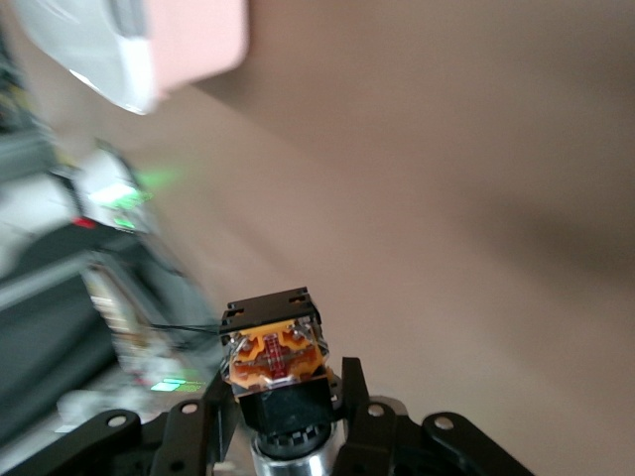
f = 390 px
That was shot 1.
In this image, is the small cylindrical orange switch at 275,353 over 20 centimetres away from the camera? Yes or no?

no

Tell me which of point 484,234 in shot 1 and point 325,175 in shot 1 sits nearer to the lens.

point 484,234 in shot 1

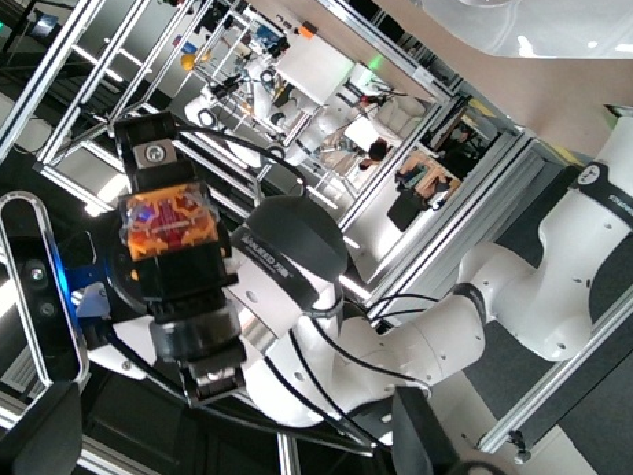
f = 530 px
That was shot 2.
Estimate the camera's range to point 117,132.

28.1 centimetres

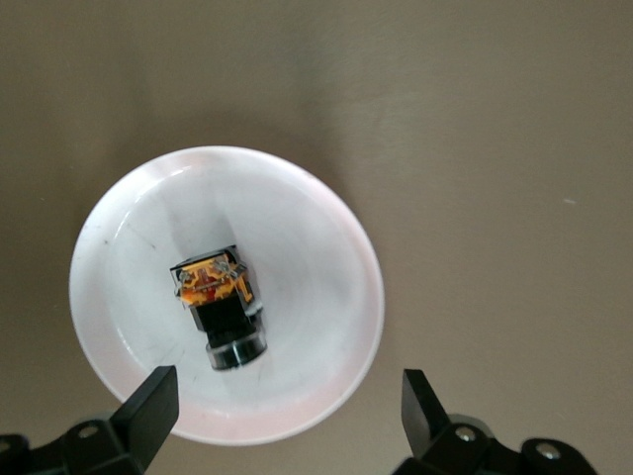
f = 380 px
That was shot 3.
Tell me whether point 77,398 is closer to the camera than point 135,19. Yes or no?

no

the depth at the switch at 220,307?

21.2 centimetres

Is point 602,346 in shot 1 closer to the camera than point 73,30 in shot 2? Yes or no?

yes

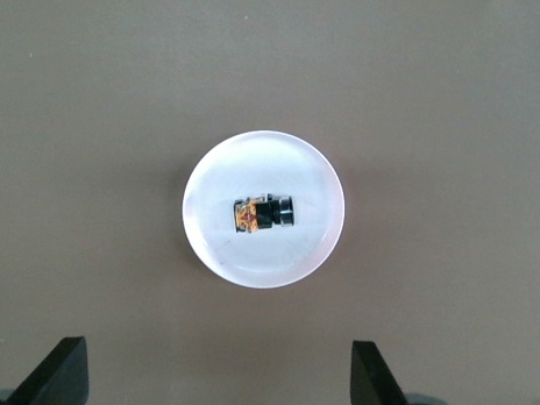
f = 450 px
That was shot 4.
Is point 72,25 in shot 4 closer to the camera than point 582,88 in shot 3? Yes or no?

no

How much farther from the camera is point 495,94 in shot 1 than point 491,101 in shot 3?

6.8 centimetres

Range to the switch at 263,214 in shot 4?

50.2 centimetres

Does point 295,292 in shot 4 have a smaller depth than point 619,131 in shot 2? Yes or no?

yes

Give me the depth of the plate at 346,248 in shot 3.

22.6 centimetres

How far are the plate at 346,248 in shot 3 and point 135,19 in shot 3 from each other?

17.3 centimetres

